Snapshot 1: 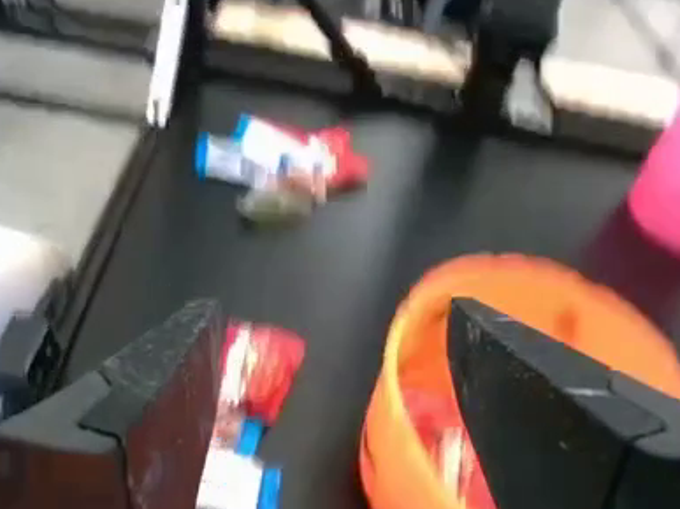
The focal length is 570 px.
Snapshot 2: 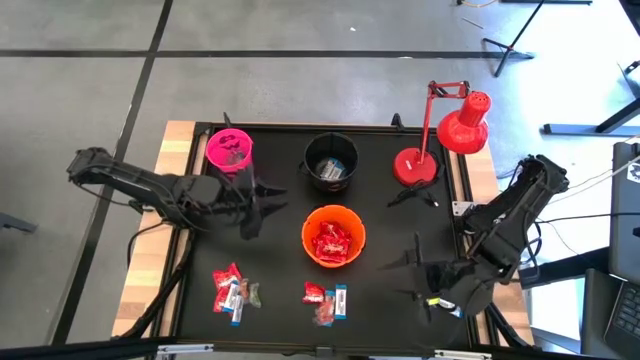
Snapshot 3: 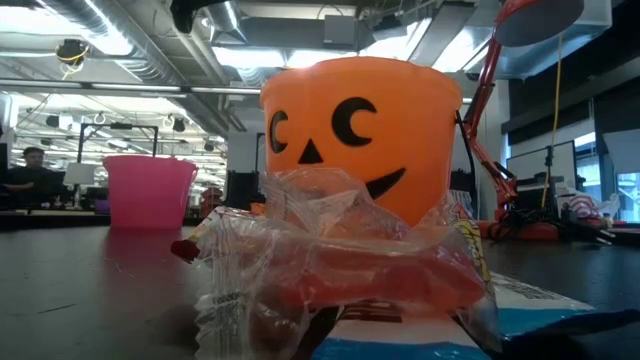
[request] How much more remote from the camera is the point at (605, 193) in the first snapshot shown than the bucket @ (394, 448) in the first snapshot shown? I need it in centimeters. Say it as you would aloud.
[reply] thirty-eight centimetres
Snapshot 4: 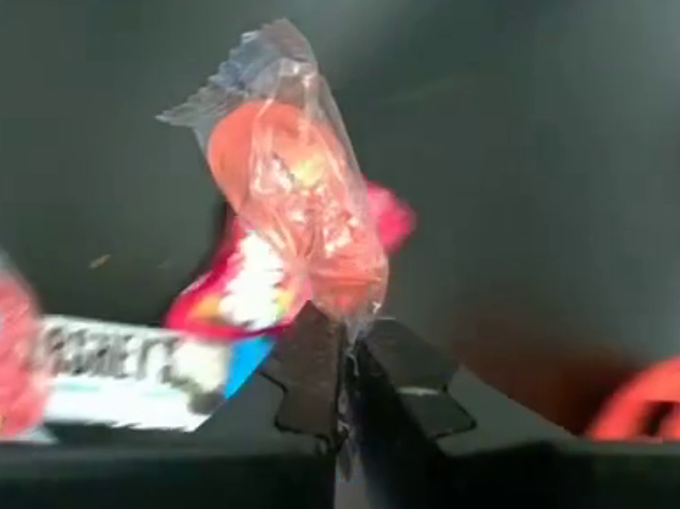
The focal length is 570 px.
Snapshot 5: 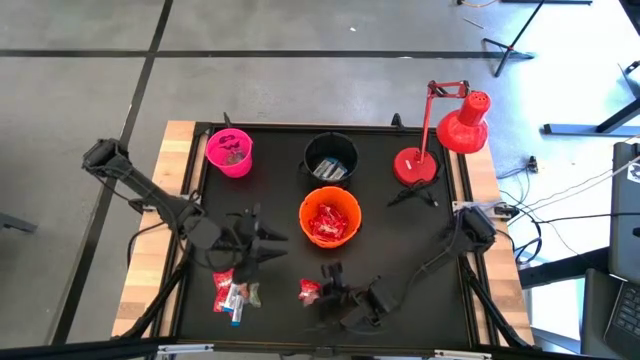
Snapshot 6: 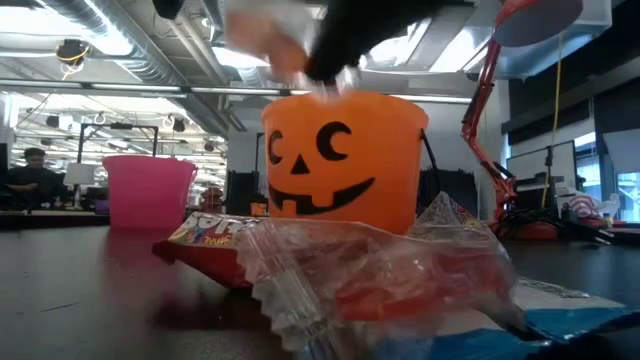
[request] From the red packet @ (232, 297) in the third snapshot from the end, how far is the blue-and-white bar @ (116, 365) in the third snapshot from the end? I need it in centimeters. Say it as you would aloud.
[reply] four centimetres
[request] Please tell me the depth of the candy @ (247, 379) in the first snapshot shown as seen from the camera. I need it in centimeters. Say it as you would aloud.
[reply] forty centimetres
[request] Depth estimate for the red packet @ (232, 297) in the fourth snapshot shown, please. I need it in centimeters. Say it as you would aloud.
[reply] eighteen centimetres
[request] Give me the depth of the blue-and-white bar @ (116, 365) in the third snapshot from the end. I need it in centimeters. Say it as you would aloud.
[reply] seventeen centimetres
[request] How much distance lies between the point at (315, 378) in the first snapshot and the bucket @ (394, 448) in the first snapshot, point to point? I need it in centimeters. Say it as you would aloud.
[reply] fourteen centimetres
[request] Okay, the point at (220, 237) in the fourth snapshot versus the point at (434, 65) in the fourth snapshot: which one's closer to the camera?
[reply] the point at (220, 237) in the fourth snapshot
